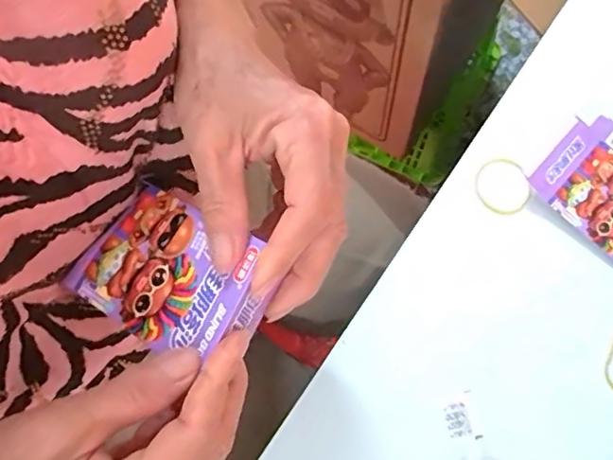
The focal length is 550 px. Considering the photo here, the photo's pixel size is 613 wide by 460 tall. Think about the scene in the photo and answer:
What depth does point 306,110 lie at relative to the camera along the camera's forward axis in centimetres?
23.3

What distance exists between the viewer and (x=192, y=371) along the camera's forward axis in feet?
0.77

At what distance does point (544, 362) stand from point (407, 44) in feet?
1.34

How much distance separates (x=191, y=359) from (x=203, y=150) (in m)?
0.09

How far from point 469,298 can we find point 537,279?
0.05 m

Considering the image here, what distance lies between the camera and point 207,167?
24.0 cm

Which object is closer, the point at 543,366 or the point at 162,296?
the point at 162,296

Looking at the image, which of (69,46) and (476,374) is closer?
(69,46)

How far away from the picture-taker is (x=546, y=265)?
38.9cm

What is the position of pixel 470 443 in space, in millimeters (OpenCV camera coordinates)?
(109, 141, 362)

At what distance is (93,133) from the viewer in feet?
0.76

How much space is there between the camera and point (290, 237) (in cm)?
22.8

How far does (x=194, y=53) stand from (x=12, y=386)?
0.18 m

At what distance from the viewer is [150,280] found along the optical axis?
0.867 ft

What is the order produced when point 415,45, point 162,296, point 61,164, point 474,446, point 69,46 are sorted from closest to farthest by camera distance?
1. point 69,46
2. point 61,164
3. point 162,296
4. point 474,446
5. point 415,45

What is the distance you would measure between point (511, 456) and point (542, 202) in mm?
177

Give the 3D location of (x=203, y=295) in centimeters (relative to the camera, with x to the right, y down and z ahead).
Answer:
(-4.6, 2.9, 25.1)

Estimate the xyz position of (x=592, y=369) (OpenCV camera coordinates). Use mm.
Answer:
(195, 95, 369)

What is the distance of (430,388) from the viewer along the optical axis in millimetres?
377

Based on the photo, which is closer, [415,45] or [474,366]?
[474,366]

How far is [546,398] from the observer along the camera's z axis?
36.6cm

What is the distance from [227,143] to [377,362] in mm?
210

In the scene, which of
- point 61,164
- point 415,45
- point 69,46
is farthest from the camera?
point 415,45
